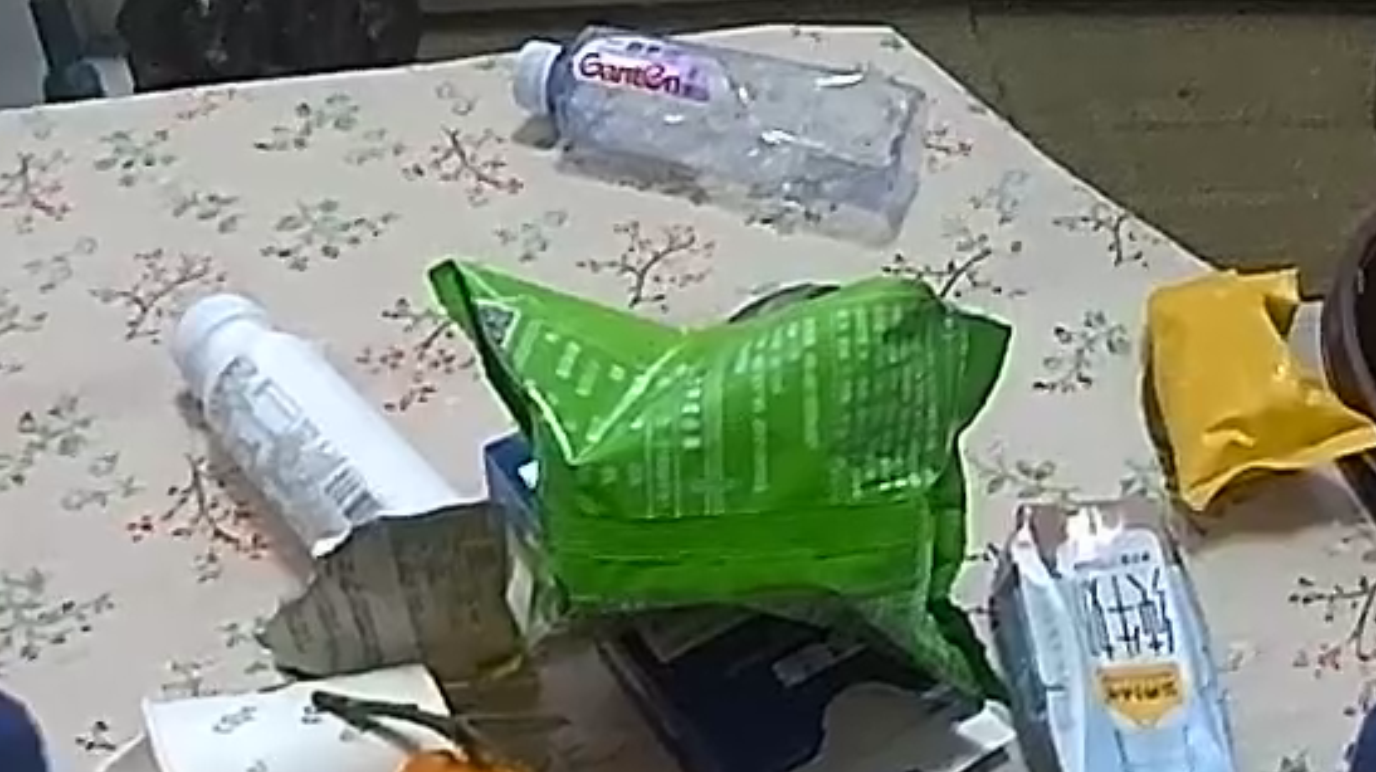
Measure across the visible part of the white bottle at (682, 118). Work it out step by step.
True size ≈ 17.6 cm
Edge pixels: (520, 89), (916, 162)
Size in pixels = √((916 - 520)² + (162 - 89)²) = 403 px
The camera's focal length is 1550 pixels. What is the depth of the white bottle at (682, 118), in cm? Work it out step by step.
Depth = focal length · true size / size in pixels = 1550 · 17.6 / 403 = 67.7 cm
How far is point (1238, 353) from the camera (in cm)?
52.2
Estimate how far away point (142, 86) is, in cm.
103.1
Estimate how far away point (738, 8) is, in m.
1.241
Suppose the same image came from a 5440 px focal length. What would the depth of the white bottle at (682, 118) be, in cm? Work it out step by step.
Depth = focal length · true size / size in pixels = 5440 · 17.6 / 403 = 237.6 cm
